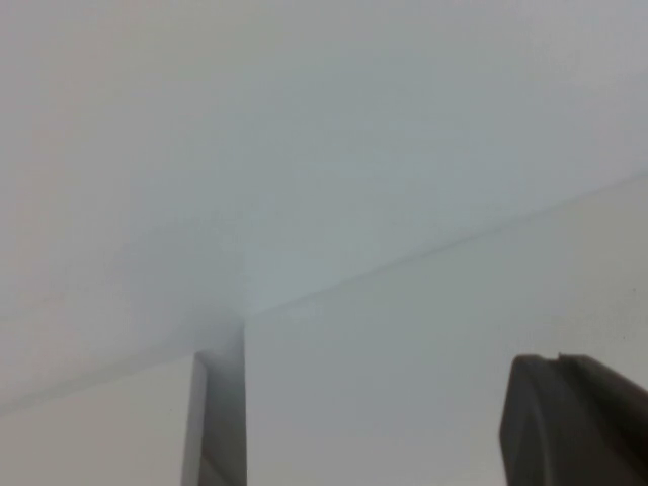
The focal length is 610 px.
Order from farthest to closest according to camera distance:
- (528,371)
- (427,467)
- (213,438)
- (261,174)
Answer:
(213,438), (261,174), (427,467), (528,371)

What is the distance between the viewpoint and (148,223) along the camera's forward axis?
0.622m

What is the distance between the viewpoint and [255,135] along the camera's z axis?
58.3cm

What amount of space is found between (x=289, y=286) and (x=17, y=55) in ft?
1.148

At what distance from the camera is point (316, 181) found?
0.625 meters

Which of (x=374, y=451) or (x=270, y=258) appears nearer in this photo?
(x=374, y=451)

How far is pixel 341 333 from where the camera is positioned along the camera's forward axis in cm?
65.5

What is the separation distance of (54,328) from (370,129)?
408 millimetres

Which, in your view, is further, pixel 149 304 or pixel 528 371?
pixel 149 304

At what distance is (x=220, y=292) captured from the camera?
68.9cm

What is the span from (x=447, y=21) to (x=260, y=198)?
0.794 feet

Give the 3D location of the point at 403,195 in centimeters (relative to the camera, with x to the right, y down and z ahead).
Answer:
(8.2, -5.6, 65.1)

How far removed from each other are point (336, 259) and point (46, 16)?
1.194 ft

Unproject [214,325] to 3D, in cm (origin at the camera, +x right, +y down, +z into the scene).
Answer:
(-13.0, 8.9, 71.6)

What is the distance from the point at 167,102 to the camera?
0.549 meters

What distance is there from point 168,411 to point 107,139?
28.7 centimetres

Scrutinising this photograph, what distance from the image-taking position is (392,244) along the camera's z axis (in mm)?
687

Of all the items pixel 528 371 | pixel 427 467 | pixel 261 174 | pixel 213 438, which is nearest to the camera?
pixel 528 371

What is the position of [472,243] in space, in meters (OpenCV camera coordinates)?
(0.161, -0.006, 0.679)

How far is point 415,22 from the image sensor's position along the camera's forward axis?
1.747 feet

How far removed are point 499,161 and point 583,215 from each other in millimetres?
104

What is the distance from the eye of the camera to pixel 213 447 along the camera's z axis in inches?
33.08

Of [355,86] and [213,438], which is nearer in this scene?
[355,86]
